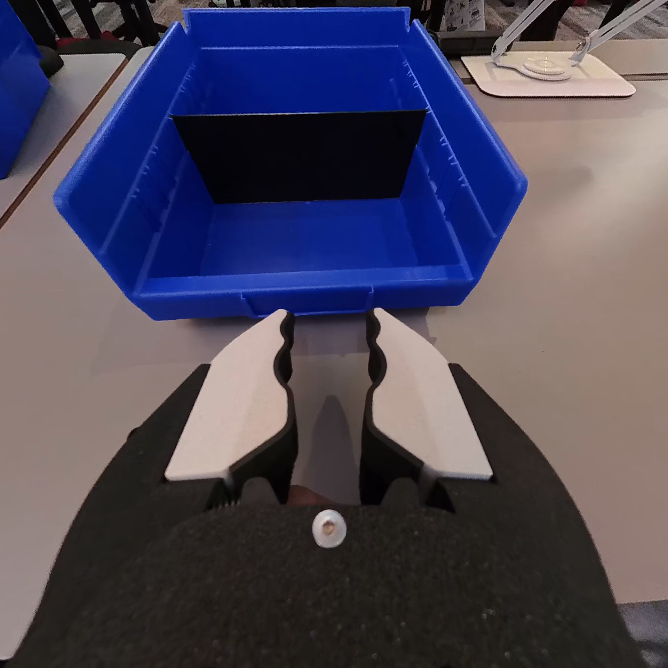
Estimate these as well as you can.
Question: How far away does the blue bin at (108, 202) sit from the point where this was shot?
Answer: approximately 14.7 centimetres

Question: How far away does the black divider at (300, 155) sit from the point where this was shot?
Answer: approximately 23.9 centimetres

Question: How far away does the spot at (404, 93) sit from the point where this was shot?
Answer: approximately 26.5 centimetres

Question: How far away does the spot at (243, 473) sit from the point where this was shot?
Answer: approximately 6.3 centimetres

